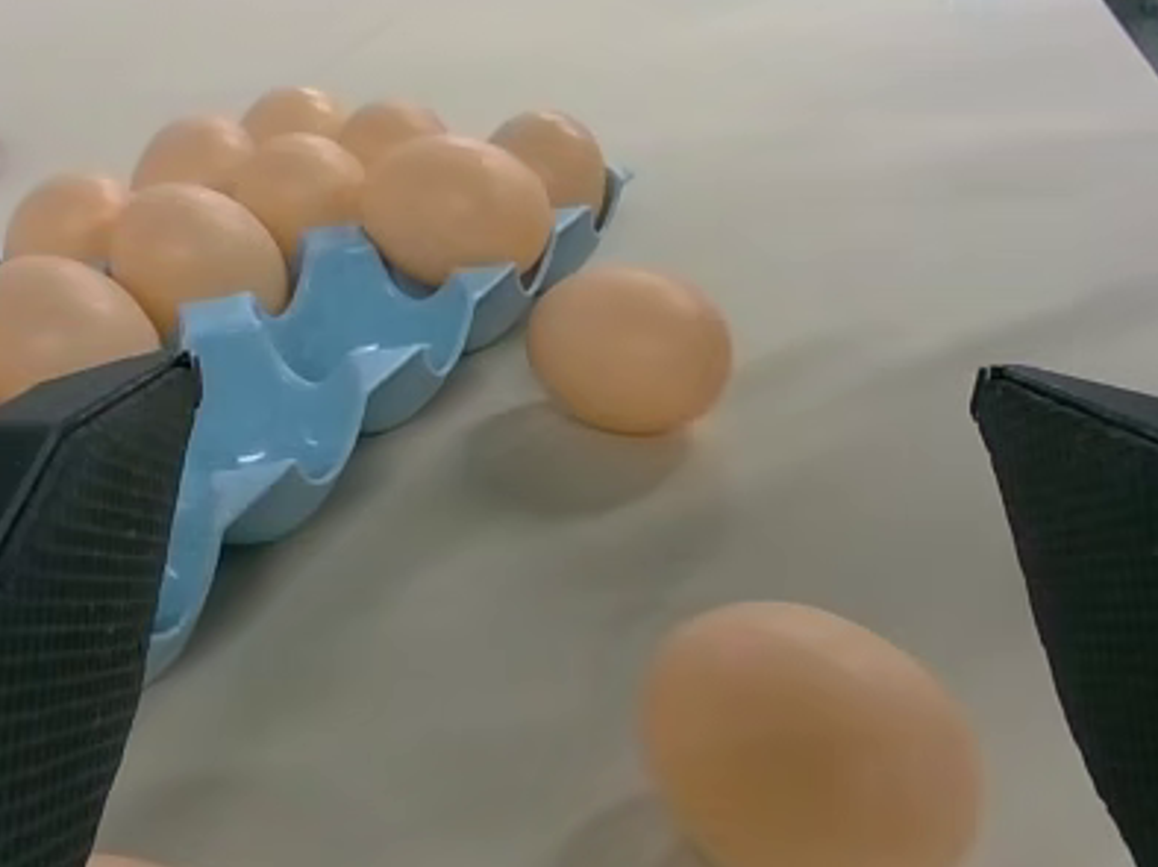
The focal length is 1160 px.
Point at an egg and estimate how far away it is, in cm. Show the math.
Position in the image: (818, 768)
Edge pixels: (648, 679), (974, 842)
Span in the image = sqrt((974 - 648)^2 + (842 - 679)^2) = 364 px
Actual span: about 4.9 cm
Depth = focal length * actual span / span in the image = 1160 * 4.9 / 364 = 15.6 cm
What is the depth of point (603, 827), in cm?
18.2
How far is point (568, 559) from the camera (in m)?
0.243
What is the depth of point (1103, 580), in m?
0.082
